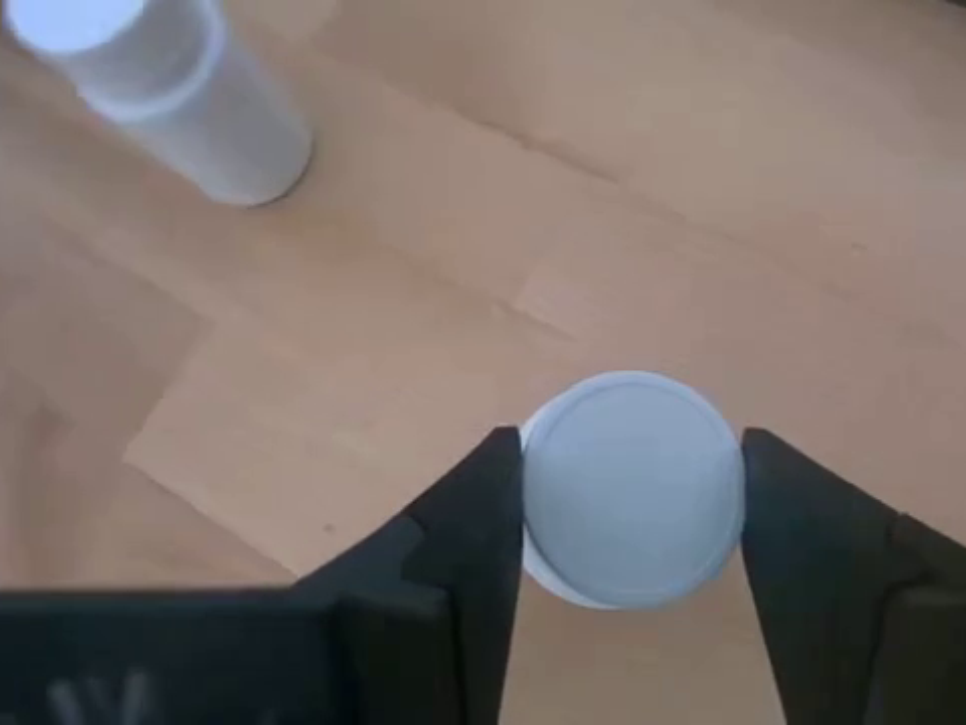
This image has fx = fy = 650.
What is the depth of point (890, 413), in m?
0.167
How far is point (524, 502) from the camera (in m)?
0.093
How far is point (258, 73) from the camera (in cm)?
17.4
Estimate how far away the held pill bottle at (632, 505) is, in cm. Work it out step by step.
Physical size: about 3.4 cm
Endpoints: (630, 371), (634, 606)
Size in pixels = sqrt((634 - 630)^2 + (606 - 371)^2) = 235 px
Distance = focal length * physical size / size in pixels = 650 * 3.4 / 235 = 9.4 cm
